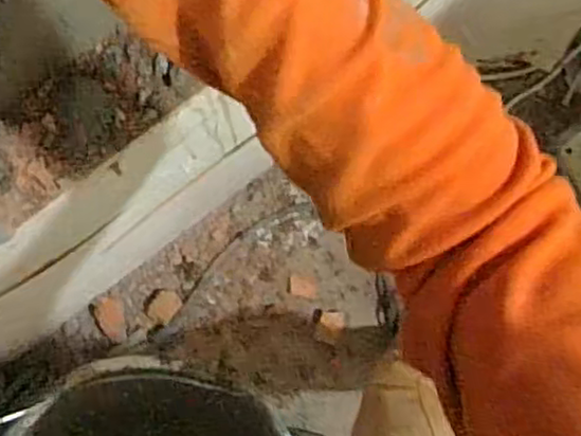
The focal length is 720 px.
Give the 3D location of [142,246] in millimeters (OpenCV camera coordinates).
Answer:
(-309, 58, 1494)

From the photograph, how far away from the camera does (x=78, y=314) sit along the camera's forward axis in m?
1.49

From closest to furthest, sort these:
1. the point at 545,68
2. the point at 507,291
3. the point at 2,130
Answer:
1. the point at 507,291
2. the point at 2,130
3. the point at 545,68

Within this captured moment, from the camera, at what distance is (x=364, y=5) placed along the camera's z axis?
0.25 metres

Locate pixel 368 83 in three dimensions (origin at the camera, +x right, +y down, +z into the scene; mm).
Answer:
(28, -48, 257)

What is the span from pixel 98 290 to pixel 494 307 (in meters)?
1.29

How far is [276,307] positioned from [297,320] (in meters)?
0.05

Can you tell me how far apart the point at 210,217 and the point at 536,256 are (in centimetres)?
125.1

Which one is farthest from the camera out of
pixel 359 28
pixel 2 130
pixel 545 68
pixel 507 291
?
pixel 545 68

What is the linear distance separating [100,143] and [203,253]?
2.908 feet

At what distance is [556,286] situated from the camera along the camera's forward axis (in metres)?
0.29

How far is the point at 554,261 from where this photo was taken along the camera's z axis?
293 mm

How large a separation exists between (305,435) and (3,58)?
3.630ft

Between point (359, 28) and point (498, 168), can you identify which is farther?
point (498, 168)

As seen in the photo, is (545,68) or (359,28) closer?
(359,28)

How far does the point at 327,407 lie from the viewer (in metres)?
1.58

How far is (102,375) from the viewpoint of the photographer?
54.5 centimetres

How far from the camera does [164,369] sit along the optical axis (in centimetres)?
55.6

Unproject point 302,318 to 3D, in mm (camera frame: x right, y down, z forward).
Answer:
(25, 213, 1542)

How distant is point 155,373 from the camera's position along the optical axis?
21.74 inches

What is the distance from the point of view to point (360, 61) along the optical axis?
25.3 centimetres

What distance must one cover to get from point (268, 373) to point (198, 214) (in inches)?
14.59
